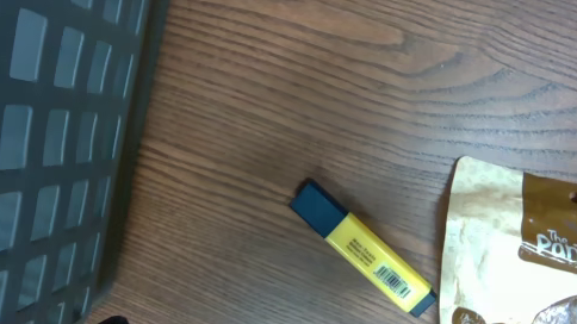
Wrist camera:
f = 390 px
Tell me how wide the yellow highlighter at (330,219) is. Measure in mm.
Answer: Around 24 mm across.
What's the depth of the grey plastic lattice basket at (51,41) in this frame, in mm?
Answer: The grey plastic lattice basket at (51,41) sits about 155 mm away.
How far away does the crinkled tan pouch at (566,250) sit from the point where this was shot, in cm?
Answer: It's about 22.5 cm away.
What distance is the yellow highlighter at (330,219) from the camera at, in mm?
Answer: 252 mm, roughly.
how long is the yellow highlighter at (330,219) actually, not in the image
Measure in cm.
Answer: 11.4 cm, roughly.
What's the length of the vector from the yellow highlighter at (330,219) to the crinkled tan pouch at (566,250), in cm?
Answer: Just about 14.2 cm.
